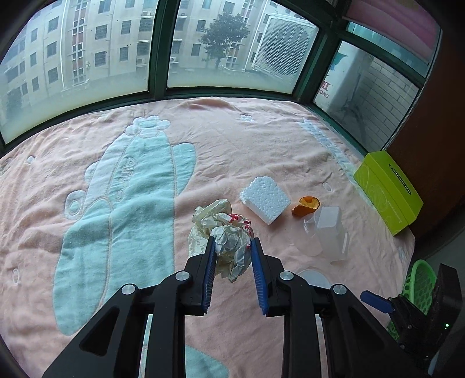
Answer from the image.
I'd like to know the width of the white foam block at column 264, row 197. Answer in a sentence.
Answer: To fit around the white foam block at column 264, row 197, the fingers should spread 6.0 cm.
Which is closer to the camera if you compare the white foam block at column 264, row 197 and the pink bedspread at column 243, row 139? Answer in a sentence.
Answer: In this photo, of the white foam block at column 264, row 197 and the pink bedspread at column 243, row 139, the one closer to the camera is the white foam block.
